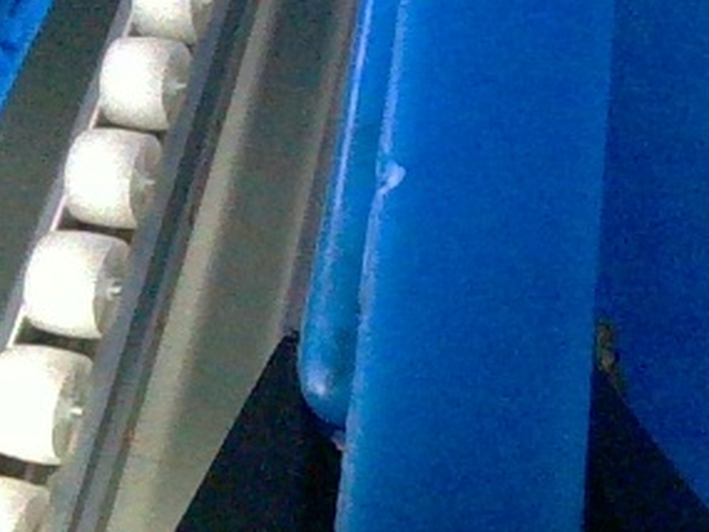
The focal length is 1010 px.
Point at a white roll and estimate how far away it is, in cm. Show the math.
Position in the image: (113, 165)
Edges: (97, 226), (122, 129)
Size in pixels = √((122 − 97)² + (226 − 129)²) = 100 px
Real size ≈ 3.1 cm
Depth = focal length × real size / size in pixels = 1010 × 3.1 / 100 = 31.3 cm
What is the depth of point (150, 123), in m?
0.316
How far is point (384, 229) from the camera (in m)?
0.066
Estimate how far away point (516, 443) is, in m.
0.064
